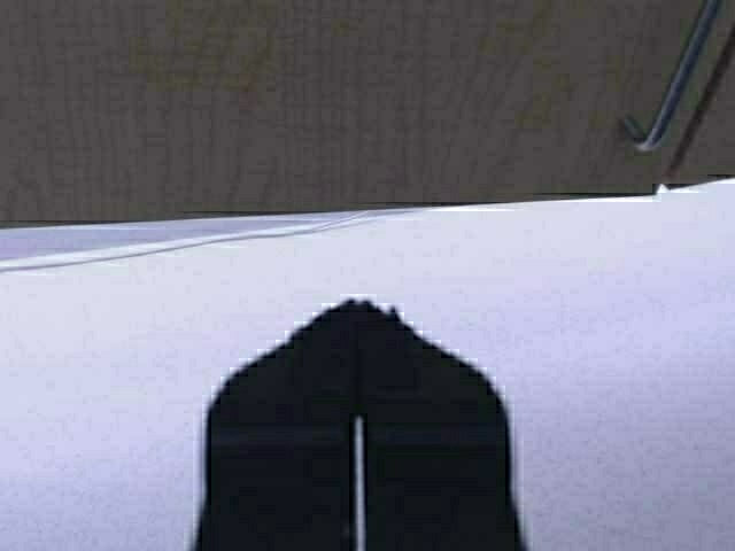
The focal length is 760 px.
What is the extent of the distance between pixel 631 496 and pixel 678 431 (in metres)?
0.087

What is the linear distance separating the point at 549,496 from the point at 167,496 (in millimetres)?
298

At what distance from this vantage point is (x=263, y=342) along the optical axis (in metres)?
0.643

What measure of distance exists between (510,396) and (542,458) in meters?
0.066

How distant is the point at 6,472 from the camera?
593 millimetres

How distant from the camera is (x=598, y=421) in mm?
659

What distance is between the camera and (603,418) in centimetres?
66.2

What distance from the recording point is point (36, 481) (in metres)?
0.586

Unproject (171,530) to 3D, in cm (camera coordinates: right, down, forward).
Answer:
(-14.6, 17.4, 56.4)

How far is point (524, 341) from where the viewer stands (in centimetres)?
72.1

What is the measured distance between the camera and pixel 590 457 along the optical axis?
63.3 centimetres

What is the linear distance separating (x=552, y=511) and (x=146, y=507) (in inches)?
12.33

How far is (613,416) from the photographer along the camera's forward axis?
66.5cm

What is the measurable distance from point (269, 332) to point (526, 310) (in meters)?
0.262

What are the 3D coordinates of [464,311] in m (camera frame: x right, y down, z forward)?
(0.094, 0.014, 0.743)

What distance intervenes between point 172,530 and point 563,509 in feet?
0.984

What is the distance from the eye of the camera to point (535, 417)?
65.9 centimetres

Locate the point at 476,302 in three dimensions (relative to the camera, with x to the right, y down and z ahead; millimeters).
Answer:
(107, 5, 753)
